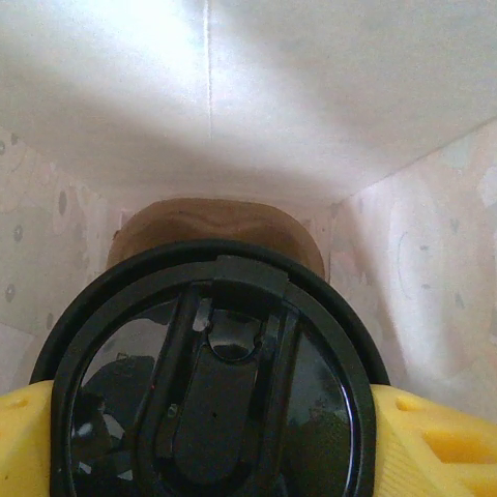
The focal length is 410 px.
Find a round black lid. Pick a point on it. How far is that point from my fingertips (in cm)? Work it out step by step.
Where the fingertips would meet: pixel (211, 406), depth ≈ 9.3 cm
Round black lid: pixel (212, 368), depth ≈ 8.2 cm
Ahead = object depth − fingertip depth = 8.2 − 9.3 = -1.1 cm
Right of the fingertips ≈ 0.0 cm
Down from the fingertips ≈ -1.2 cm
Total distance = √(ahead² + right² + down²) = √((-1.1)² + 0.0² + (-1.2)²) = 1.6 cm
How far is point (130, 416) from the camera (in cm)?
8.2
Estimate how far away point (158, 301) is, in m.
0.086
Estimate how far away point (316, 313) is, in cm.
8.4
